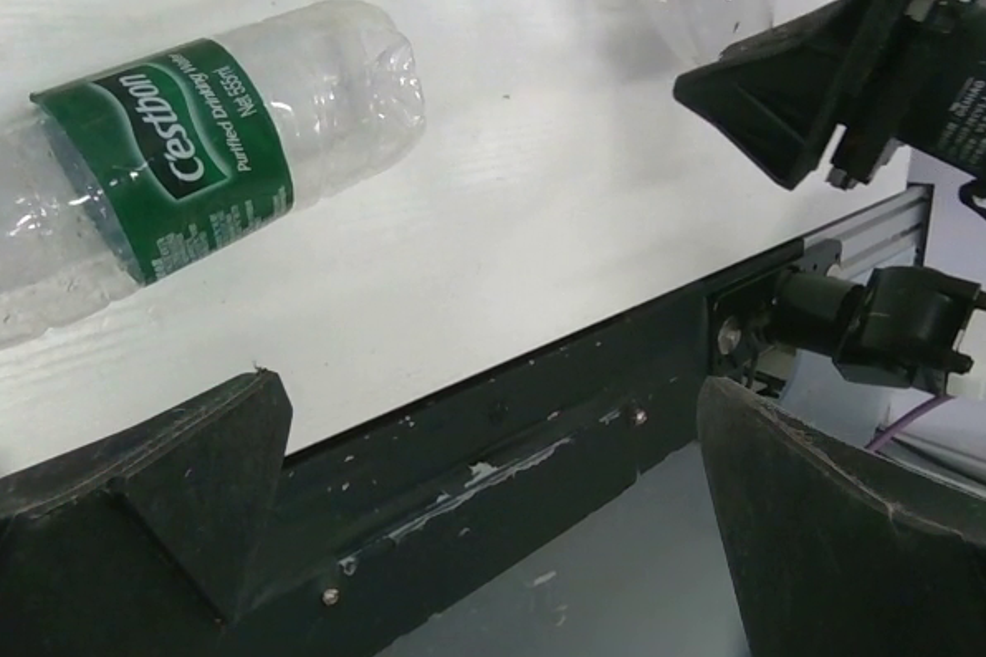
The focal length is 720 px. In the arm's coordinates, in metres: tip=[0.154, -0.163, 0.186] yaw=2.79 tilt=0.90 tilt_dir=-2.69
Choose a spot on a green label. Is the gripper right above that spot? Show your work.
Green label: at (164, 123)
Where the gripper would land: (199, 252)
Error right in the picture ~ -0.023 m
Error up in the picture ~ 0.052 m
Picture right, in the arm's axes = (cos(yaw), sin(yaw)) = (cos(2.79), sin(2.79)) = (-0.939, 0.344)
Picture up, in the arm's axes = (-sin(yaw), cos(yaw)) = (-0.344, -0.939)
Move = error right * picture right + error up * picture up = -0.023 * (-0.939, 0.344) + 0.052 * (-0.344, -0.939) = (0.004, -0.057) m
New position = tip + move = (0.154, -0.163) + (0.004, -0.057) = (0.158, -0.220) m
Length of the move = sqrt(0.004**2 + (-0.057)**2) = 0.057 m
Lined up (within 0.02 m)? 0.057 >= 0.02, so no
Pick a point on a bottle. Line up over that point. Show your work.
Bottle: at (22, 219)
Where the gripper would land: (199, 252)
Error right in the picture ~ -0.063 m
Error up in the picture ~ 0.028 m
Picture right, in the arm's axes = (cos(yaw), sin(yaw)) = (cos(2.79), sin(2.79)) = (-0.939, 0.344)
Picture up, in the arm's axes = (-sin(yaw), cos(yaw)) = (-0.344, -0.939)
Move = error right * picture right + error up * picture up = -0.063 * (-0.939, 0.344) + 0.028 * (-0.344, -0.939) = (0.050, -0.048) m
New position = tip + move = (0.154, -0.163) + (0.050, -0.048) = (0.204, -0.211) m
Length of the move = sqrt(0.050**2 + (-0.048)**2) = 0.069 m
Lined up before moving (within 0.02 m)? 0.069 >= 0.02, so no
